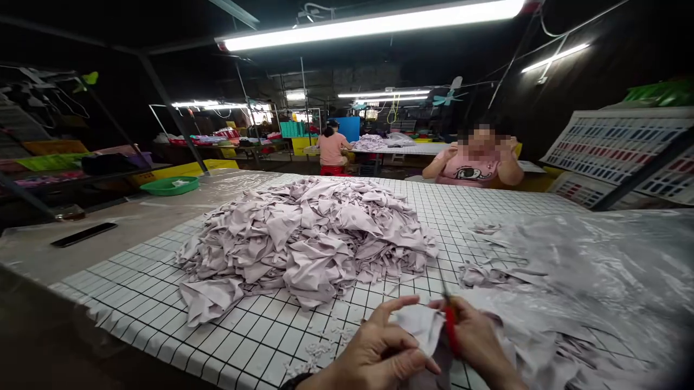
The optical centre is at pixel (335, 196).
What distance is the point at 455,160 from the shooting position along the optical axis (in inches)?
45.81

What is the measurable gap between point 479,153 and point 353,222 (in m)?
1.079

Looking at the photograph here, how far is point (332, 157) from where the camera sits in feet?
7.478

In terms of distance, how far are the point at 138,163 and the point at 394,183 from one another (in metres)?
2.587

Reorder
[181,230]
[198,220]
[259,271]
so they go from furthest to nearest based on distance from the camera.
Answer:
[198,220]
[181,230]
[259,271]

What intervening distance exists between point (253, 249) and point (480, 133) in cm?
142.6

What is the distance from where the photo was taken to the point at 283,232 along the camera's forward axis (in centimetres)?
49.4

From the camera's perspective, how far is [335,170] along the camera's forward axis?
7.897 feet

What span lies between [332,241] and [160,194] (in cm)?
125.5

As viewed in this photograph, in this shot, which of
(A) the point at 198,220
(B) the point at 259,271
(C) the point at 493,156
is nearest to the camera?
(B) the point at 259,271

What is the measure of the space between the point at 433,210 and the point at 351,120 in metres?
2.691

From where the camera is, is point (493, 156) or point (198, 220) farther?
point (493, 156)

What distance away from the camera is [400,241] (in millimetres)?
528

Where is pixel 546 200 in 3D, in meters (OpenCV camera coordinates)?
(1.179, 0.032, 0.951)

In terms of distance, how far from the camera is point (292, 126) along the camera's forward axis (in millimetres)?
5012

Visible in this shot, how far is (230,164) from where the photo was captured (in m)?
2.065

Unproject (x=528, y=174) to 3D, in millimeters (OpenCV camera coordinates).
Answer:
(1857, -282, 1640)

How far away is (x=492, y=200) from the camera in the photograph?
0.974 m

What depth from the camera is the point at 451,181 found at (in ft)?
4.033

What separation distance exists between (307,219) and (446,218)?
0.665 m

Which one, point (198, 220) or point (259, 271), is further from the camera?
point (198, 220)

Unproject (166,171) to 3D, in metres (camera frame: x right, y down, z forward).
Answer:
(-1.838, -0.359, 1.845)
